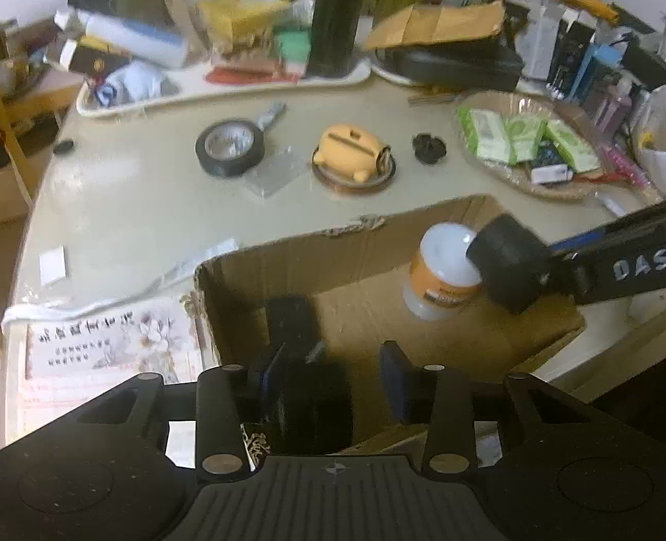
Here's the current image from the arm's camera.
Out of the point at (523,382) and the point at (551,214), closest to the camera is the point at (523,382).
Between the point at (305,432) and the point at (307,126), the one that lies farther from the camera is the point at (307,126).
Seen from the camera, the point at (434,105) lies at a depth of 50 centimetres.
